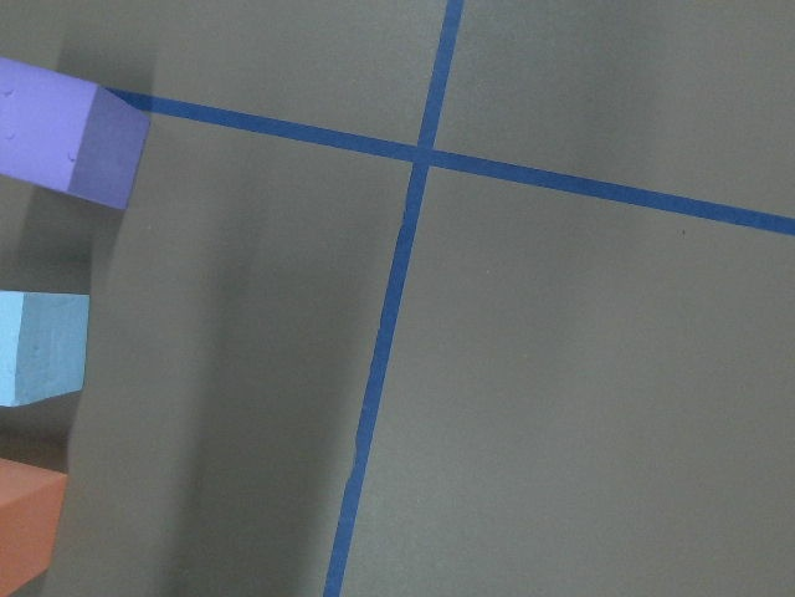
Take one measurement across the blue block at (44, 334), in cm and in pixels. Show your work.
Physical size ≈ 6.0 cm
Edge pixels: (44, 294), (44, 398)
Size in pixels = 398 − 294 = 104 px
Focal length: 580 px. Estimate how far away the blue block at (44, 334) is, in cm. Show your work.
Distance from the camera = focal length × physical size / size in pixels = 580 × 6.0 / 104 = 33.5 cm
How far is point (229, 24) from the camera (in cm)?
36.4
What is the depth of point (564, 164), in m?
0.355
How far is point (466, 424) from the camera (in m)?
0.354
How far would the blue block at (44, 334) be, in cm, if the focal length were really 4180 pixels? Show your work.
Distance from the camera = focal length × physical size / size in pixels = 4180 × 6.0 / 104 = 241.2 cm
